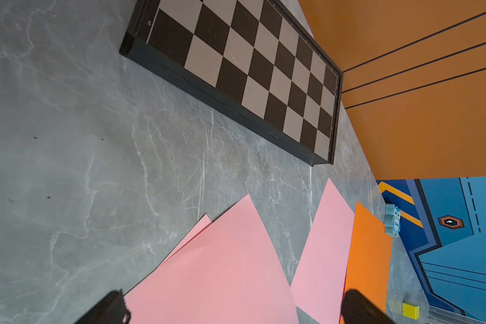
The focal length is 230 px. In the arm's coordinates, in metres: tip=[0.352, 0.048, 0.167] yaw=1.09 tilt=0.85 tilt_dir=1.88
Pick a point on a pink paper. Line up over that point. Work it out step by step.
Pink paper: at (318, 283)
Going straight down, the gripper lands at: (134, 244)
Offset right in the image ~ 0.296 m
Offset up in the image ~ -0.097 m
Image right, in the arm's axes = (cos(yaw), sin(yaw)) = (cos(1.09), sin(1.09)) = (0.462, 0.887)
Image up, in the arm's axes = (-sin(yaw), cos(yaw)) = (-0.887, 0.462)
Move = offset right * image right + offset up * image up = 0.296 * (0.462, 0.887) + (-0.097) * (-0.887, 0.462) = (0.223, 0.218) m
New position = tip + move = (0.352, 0.048) + (0.223, 0.218) = (0.575, 0.266) m
Length of the move = sqrt(0.223**2 + 0.218**2) = 0.312 m
Lined up to begin with (within 0.02 m)? 0.312 >= 0.02, so no
